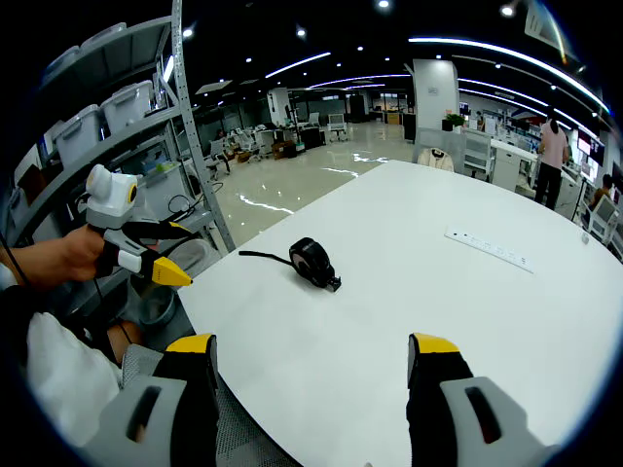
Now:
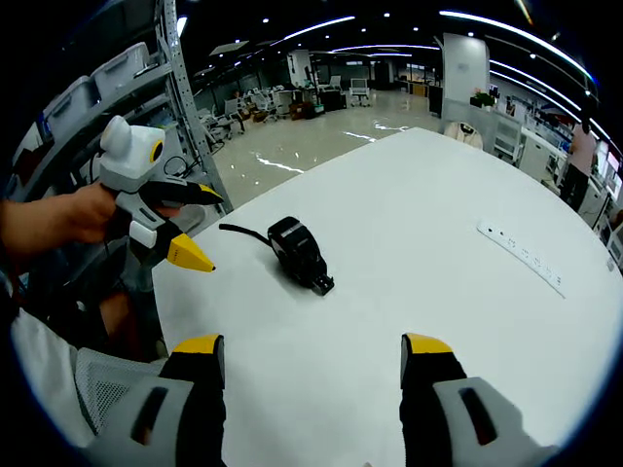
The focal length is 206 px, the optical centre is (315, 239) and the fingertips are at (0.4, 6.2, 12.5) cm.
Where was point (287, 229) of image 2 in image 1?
[306, 245]
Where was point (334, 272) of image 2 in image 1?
[339, 276]
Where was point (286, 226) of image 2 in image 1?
[304, 243]
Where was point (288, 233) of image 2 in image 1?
[307, 247]
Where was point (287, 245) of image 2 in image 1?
[308, 256]
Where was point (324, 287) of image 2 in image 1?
[334, 285]
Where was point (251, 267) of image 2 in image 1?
[276, 282]
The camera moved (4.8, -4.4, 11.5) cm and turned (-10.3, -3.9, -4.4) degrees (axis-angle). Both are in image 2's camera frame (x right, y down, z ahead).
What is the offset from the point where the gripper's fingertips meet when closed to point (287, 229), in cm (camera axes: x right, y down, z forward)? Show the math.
Same point in image 1: (306, 245)
Lens distortion: small
With the camera's turn undone = (306, 245) rotated by (10.3, 3.9, 4.4) degrees = (321, 208)
Shift in x = 321 - 287 = 34 px
Pixels from centre = 321 - 315 = 6 px
Depth = (focal length * move right - pixels from centre * move ahead) / shift = (206 * 4.8 - 6 * 11.5) / 34 = (988.8 - 69) / 34 = 919.8 / 34 = 27.1 cm
Right of the camera = (x - centre x) * depth / focal length = (287 - 315) * 27.1 / 206 = -3.7 cm
Down from the camera = (y - centre y) * depth / focal length = (229 - 239) * 27.1 / 206 = -1.3 cm
Offset = (right, down, depth) - fingertips = (-3.7, -1.3, 27.1) - (0.4, 6.2, 12.5) = (-4.1, -7.5, 14.6) cm
Would the fingertips close on that exact spot? no
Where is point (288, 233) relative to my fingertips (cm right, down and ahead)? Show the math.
Same point in image 1: (307, 247)
Lens distortion: small
With the camera's turn undone = (307, 247) rotated by (10.3, 3.9, 4.4) degrees = (322, 210)
Shift in x = 322 - 288 = 34 px
Pixels from centre = 322 - 315 = 7 px
Depth = (focal length * move right - pixels from centre * move ahead) / shift = (206 * 4.8 - 7 * 11.5) / 34 = (988.8 - 80.5) / 34 = 908.3 / 34 = 26.7 cm
Right of the camera = (x - centre x) * depth / focal length = (288 - 315) * 26.7 / 206 = -3.5 cm
Down from the camera = (y - centre y) * depth / focal length = (233 - 239) * 26.7 / 206 = -0.8 cm
Offset = (right, down, depth) - fingertips = (-3.5, -0.8, 26.7) - (0.4, 6.2, 12.5) = (-3.9, -7.0, 14.2) cm
Would the fingertips close on that exact spot? no
